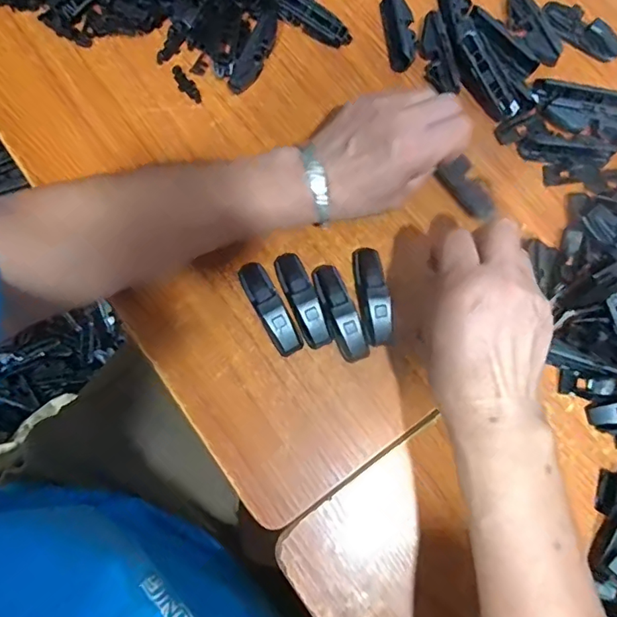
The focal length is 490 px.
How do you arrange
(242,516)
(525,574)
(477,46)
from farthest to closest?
(242,516) > (477,46) > (525,574)

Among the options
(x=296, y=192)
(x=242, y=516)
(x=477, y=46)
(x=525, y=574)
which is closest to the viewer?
(x=525, y=574)

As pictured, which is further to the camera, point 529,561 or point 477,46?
point 477,46

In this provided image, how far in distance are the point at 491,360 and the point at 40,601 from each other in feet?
0.828

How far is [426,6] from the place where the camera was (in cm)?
42.6

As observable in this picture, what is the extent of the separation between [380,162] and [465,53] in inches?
5.93

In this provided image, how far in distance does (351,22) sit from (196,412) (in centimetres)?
35.5

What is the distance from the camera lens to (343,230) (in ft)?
1.278

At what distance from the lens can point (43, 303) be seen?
0.970 feet

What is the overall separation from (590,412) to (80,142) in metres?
0.458

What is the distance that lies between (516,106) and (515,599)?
1.177 ft

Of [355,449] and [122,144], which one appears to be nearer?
[355,449]

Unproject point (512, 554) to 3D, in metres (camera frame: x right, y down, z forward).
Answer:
(0.104, 0.126, 0.254)

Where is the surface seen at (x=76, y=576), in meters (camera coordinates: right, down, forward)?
(-0.113, 0.130, 0.239)

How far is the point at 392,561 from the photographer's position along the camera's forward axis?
35.1 cm

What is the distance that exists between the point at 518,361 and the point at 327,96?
27.5 centimetres

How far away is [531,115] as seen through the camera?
411mm

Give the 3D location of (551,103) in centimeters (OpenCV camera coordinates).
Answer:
(20.0, -16.9, 40.5)

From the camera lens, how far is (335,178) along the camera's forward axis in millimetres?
337

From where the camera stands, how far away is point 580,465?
367mm

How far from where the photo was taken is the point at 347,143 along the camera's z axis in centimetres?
34.0

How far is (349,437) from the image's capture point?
36.5 cm

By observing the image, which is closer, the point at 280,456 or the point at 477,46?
the point at 280,456
